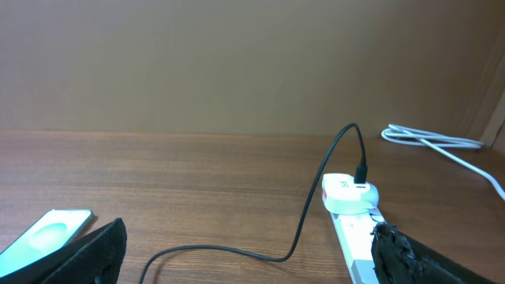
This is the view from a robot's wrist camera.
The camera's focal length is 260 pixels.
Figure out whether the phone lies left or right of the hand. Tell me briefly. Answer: To reach the phone, the hand has to go left.
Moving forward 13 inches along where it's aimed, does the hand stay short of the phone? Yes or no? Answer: no
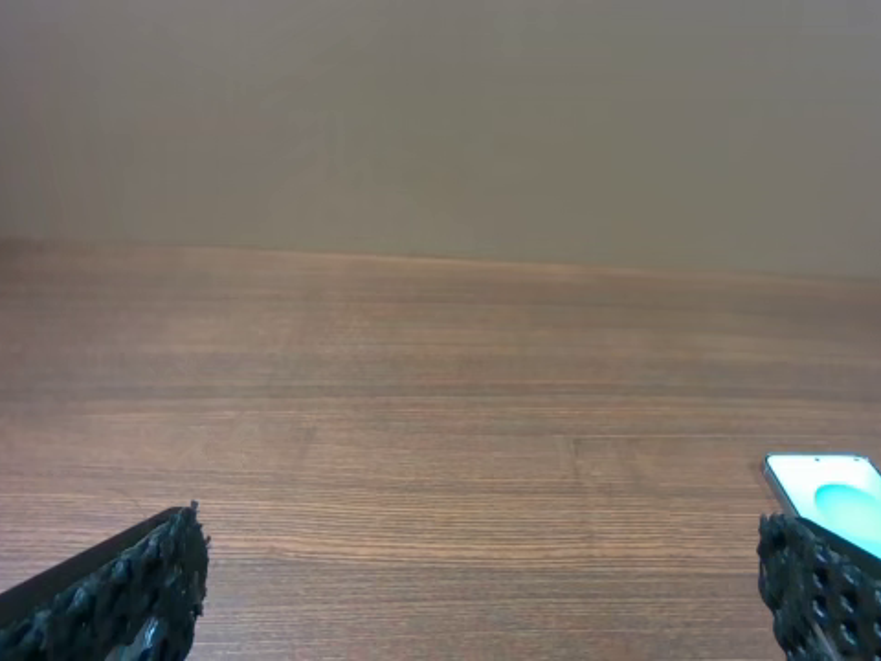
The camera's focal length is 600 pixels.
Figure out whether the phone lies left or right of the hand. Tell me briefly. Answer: To reach the phone, the hand has to go right.
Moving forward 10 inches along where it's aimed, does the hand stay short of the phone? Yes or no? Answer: no
